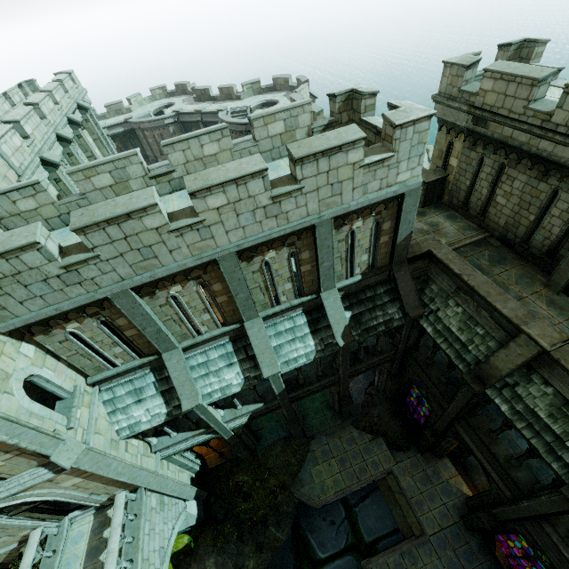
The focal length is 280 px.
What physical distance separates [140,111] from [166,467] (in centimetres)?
4180

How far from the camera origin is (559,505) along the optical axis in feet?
27.2

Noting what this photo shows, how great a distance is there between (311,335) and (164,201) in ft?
24.9

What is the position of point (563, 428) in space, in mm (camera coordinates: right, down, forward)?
(8266, 4258, 8438)

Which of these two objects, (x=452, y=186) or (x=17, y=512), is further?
(x=452, y=186)

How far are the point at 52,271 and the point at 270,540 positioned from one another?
1688cm

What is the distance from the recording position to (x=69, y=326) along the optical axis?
28.3 ft

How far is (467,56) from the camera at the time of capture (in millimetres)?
11367

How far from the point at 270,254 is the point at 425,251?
6.99m

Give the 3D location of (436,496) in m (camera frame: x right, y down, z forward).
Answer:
(8.12, 11.30, 15.16)

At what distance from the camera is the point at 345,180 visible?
8172 mm

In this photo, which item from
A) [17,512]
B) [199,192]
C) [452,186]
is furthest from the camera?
[452,186]

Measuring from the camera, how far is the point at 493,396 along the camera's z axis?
993 centimetres

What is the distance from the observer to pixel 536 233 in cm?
1097

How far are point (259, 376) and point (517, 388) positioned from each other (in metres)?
9.09

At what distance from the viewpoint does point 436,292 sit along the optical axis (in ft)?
39.4

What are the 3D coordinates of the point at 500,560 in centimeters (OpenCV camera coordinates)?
(983, 1253, 1291)

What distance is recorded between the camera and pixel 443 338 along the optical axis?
11500 mm

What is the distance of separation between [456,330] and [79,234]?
12.8 m

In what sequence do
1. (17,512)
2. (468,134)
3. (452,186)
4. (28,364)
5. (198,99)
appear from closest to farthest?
(28,364), (17,512), (468,134), (452,186), (198,99)

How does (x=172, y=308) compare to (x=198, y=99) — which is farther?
(x=198, y=99)

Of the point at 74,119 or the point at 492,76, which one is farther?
the point at 74,119

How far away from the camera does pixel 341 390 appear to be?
1538cm
